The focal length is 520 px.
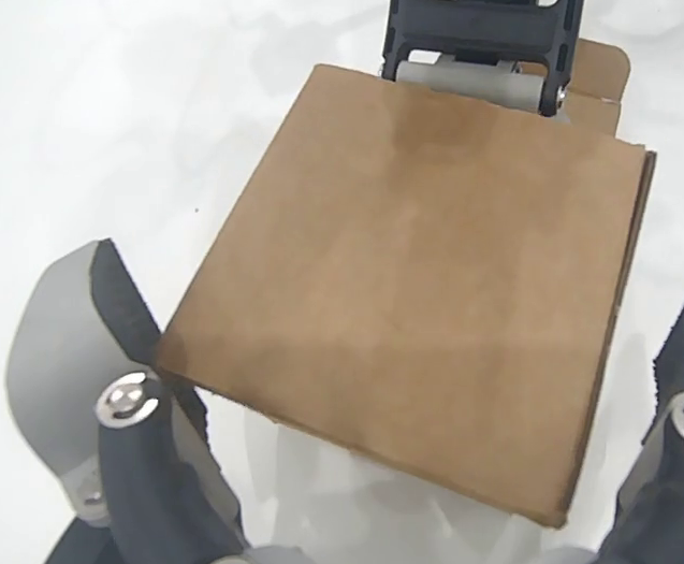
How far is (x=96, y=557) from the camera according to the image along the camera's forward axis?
84mm

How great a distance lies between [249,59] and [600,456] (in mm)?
222

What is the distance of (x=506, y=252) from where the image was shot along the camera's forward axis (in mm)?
102

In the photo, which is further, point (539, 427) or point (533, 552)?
point (533, 552)

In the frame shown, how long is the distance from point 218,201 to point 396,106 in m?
0.11

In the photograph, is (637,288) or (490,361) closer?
(490,361)

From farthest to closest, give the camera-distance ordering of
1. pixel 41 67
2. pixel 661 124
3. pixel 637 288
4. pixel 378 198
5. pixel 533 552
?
pixel 41 67
pixel 661 124
pixel 637 288
pixel 533 552
pixel 378 198

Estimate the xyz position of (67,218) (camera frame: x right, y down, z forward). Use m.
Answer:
(-0.113, -0.026, 0.228)

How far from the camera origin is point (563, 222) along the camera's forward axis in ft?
0.33

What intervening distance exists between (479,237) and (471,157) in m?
0.02

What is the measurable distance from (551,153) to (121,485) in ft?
0.33

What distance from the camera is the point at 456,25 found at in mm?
126

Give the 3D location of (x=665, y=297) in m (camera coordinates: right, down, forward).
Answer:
(0.113, 0.006, 0.165)

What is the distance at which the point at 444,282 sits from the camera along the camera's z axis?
101mm

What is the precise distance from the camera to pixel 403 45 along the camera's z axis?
0.437ft

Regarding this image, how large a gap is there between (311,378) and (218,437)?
0.310 feet

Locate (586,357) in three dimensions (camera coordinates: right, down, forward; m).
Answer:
(0.046, 0.014, 0.091)

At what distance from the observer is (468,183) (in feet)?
0.36

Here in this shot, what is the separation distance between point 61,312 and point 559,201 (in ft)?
0.33

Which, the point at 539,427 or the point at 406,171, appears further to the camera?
the point at 406,171

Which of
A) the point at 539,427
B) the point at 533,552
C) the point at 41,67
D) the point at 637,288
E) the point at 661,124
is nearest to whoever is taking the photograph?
the point at 539,427

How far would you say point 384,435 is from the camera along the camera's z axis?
9.3 centimetres

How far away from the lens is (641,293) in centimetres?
16.7
